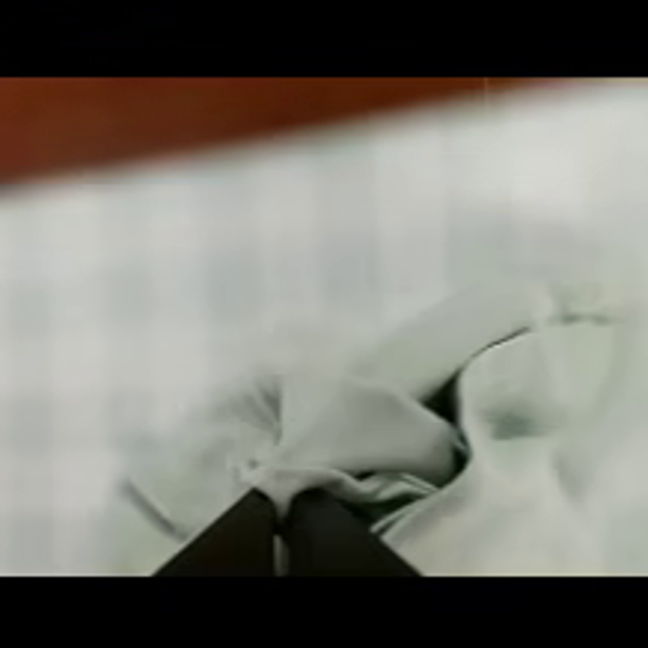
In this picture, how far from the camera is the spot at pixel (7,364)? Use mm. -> 469 mm
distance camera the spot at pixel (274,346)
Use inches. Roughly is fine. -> 17 in
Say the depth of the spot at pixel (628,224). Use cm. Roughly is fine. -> 40 cm
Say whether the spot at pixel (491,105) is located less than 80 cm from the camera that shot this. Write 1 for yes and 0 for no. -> 1
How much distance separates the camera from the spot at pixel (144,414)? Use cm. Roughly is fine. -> 45 cm
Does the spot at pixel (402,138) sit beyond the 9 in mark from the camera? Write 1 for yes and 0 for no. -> 1
